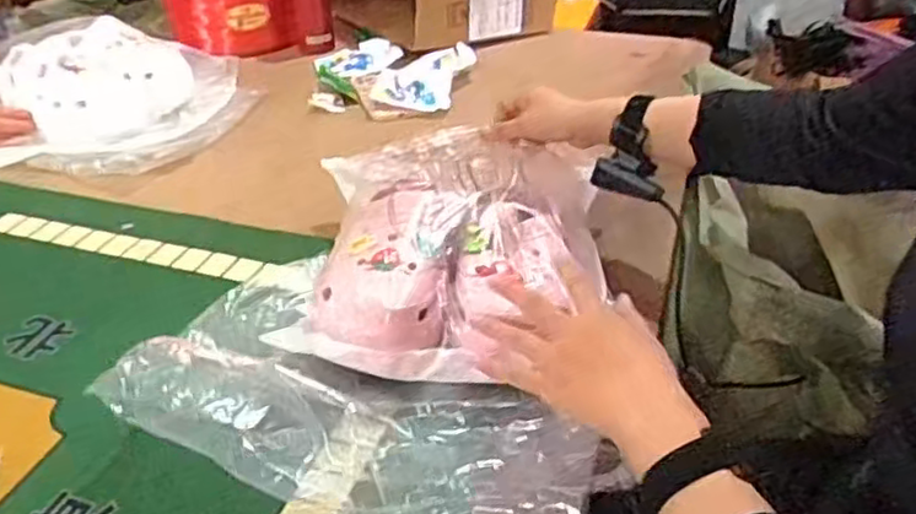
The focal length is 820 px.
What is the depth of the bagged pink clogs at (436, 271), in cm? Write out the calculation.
Edge pixels: (312, 289), (605, 289)
True size: about 27.6 cm
Apparent size = 605 - 312 = 293 px
Depth = focal length * true size / apparent size = 820 * 27.6 / 293 = 77.2 cm
